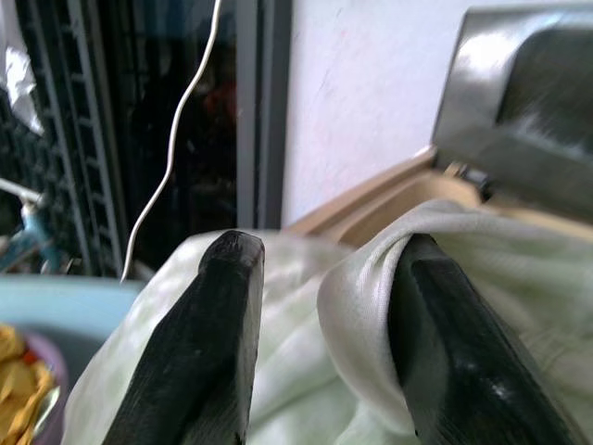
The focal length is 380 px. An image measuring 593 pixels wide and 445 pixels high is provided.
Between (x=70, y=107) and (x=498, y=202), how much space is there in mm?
1369

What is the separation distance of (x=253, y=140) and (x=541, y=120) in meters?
0.49

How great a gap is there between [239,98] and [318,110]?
0.15m

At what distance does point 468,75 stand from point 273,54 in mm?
365

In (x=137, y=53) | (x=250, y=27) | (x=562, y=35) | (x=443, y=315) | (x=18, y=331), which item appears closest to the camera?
(x=443, y=315)

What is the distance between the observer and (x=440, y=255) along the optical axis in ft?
0.25

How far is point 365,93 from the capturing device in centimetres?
60.8

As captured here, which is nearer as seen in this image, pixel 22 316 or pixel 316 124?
pixel 22 316

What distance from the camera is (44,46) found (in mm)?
1180

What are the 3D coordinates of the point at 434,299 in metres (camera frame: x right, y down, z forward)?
(0.024, 0.014, 0.066)

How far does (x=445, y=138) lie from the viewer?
40.9 cm

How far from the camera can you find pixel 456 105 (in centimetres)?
39.2

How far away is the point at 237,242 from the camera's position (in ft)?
0.28

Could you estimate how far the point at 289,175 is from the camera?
77.9cm

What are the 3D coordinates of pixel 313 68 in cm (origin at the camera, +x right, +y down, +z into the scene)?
(2.8, -26.0, 65.4)

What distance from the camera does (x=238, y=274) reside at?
72 mm

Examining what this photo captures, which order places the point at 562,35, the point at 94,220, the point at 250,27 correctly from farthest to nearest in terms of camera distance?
the point at 94,220 → the point at 250,27 → the point at 562,35

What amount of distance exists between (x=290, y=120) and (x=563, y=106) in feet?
1.54

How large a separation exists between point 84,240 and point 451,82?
4.988 feet

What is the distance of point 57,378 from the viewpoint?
42.7 centimetres

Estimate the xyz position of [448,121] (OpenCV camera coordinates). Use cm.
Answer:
(16.1, -10.3, 40.2)

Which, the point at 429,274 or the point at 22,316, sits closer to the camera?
the point at 429,274
